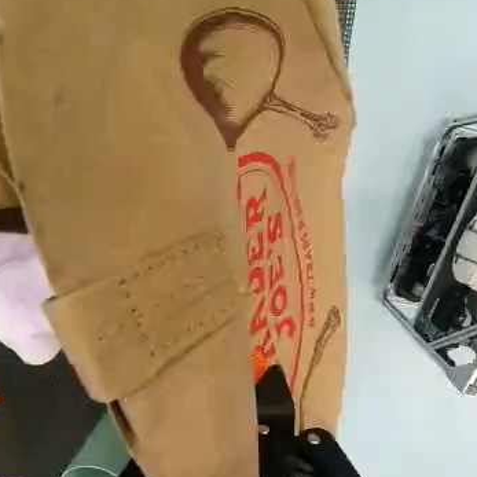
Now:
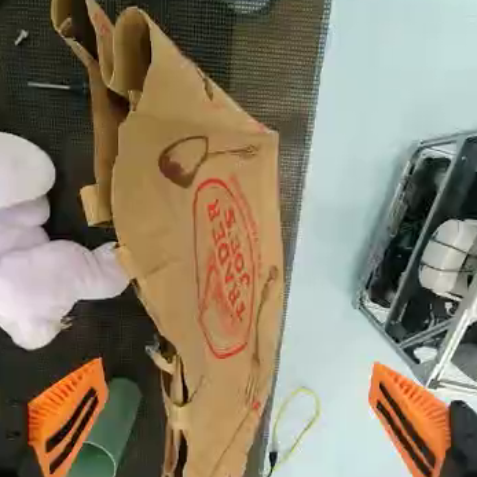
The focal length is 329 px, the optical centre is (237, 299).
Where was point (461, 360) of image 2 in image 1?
out of view
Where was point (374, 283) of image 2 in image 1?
[400, 276]
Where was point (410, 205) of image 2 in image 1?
[440, 190]
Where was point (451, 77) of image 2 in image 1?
out of view
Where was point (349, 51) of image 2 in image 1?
[372, 23]
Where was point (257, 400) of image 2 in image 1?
hidden
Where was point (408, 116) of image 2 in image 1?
[437, 92]
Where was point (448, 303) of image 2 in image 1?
out of view
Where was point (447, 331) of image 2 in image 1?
out of view
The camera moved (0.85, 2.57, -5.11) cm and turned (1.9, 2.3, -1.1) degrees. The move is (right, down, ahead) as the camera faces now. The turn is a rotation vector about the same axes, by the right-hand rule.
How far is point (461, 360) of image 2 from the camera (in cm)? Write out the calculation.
Match in image 1: out of view, so can't triangulate
Depth ≈ 75.7 cm
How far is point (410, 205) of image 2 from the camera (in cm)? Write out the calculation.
Match in image 1: (440, 190)
Lens distortion: small
Corrected for the turn = (440, 190) rotated by (-1.9, -2.3, 1.1) degrees = (422, 208)
Disparity in x = 422 − 410 = 12 px
Pixels from centre = 422 − 237 = 185 px
Depth = (focal length × move right − pixels from centre × move ahead) ÷ disparity = (329 × 0.85 − 185 × (-5.11)) ÷ 12 = (279.65 − (-945.35)) ÷ 12 = 1225 ÷ 12 = 102.1 cm
